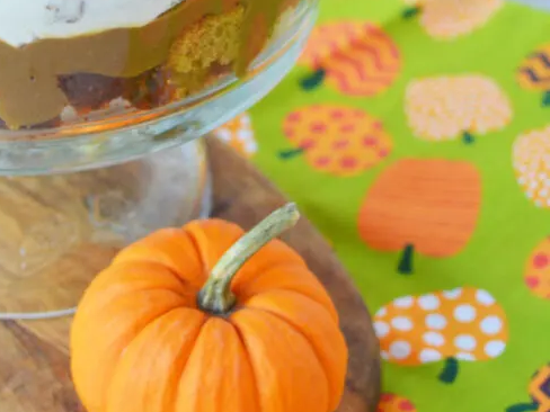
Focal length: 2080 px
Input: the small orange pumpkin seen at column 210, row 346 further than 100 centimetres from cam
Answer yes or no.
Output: no
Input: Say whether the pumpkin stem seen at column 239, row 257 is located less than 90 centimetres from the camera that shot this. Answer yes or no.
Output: yes
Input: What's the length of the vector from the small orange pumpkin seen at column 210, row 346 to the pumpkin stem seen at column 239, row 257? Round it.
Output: About 3 centimetres.
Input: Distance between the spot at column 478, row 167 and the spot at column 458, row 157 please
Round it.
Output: Close to 1 centimetre.
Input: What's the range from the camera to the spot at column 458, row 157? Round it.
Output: The depth is 79 centimetres.
